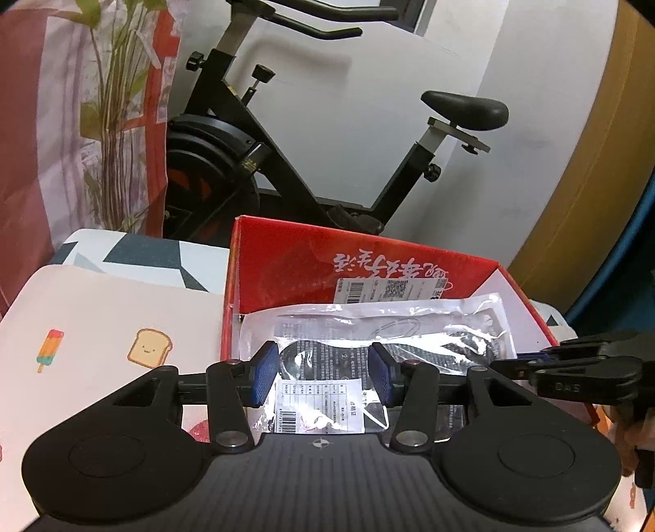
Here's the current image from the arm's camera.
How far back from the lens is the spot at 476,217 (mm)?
854 mm.

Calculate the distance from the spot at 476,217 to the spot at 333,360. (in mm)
799 mm.

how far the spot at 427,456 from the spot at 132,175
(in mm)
597 mm.

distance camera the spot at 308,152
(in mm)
991 mm.

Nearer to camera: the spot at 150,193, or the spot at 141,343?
The spot at 141,343.

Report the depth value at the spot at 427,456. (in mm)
53 mm.

